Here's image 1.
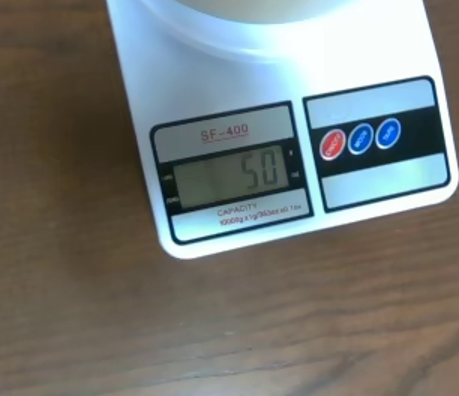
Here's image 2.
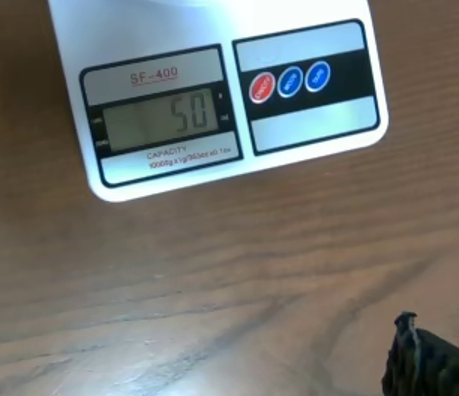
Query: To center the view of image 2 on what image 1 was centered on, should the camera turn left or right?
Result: left
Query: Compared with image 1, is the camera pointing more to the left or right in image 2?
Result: right
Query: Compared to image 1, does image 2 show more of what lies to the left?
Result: no
